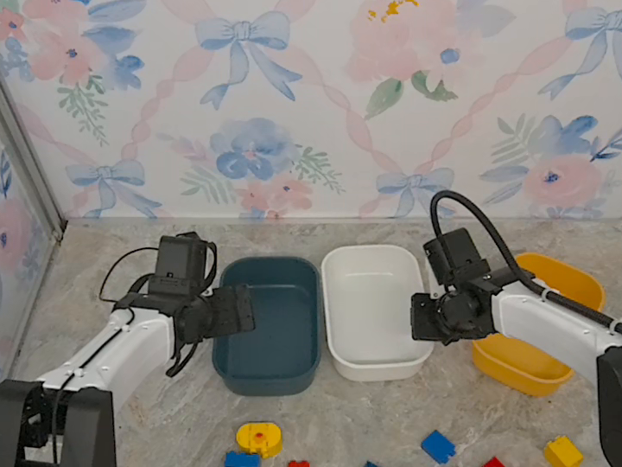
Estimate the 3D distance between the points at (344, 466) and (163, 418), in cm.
28.2
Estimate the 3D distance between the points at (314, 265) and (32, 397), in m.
0.624
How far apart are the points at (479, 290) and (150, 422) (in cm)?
53.0
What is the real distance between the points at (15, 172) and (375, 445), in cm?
77.6
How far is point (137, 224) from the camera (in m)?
1.233
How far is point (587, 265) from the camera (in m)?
1.173
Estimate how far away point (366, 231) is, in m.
1.224
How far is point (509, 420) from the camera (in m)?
0.975
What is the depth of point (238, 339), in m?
1.048
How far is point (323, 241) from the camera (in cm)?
120.6
